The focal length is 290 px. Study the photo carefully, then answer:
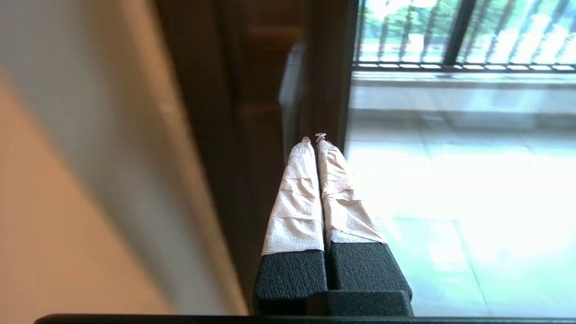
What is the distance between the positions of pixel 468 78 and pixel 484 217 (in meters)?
0.91

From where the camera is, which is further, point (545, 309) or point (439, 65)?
point (439, 65)

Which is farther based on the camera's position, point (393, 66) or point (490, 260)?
point (393, 66)

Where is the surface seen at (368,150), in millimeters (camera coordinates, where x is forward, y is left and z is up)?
(1842, -502, 95)

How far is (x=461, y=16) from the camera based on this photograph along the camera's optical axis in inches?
64.74

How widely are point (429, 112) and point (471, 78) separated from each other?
0.30 metres

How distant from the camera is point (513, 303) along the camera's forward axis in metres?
1.11

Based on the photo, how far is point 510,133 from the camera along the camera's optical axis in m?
1.79

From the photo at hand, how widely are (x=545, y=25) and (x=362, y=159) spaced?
1.24m

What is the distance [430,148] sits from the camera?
1791 millimetres

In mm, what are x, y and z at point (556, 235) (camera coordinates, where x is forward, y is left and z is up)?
(1301, -1206, -317)

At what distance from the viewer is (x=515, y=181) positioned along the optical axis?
1546 millimetres

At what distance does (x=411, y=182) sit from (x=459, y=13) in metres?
1.00

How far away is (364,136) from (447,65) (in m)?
0.67

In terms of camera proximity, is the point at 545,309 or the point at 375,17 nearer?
the point at 545,309

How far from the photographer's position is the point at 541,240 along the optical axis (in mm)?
1290

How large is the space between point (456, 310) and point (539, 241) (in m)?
0.55

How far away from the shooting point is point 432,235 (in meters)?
1.36

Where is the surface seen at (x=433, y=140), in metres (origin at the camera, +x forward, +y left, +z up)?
(1.828, -0.906, 0.155)

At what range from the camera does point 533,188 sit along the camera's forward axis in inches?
59.05

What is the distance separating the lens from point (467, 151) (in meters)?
1.74
